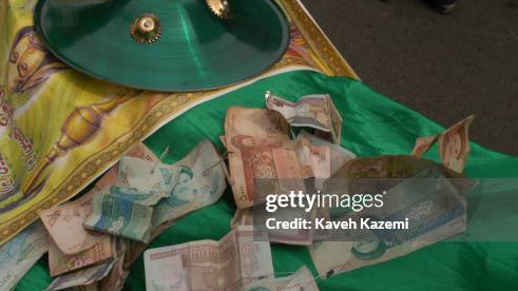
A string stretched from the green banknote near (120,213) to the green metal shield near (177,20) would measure 31.1 centimetres.
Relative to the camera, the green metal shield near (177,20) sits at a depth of 122.0 centimetres.
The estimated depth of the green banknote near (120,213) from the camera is 106.2 centimetres.
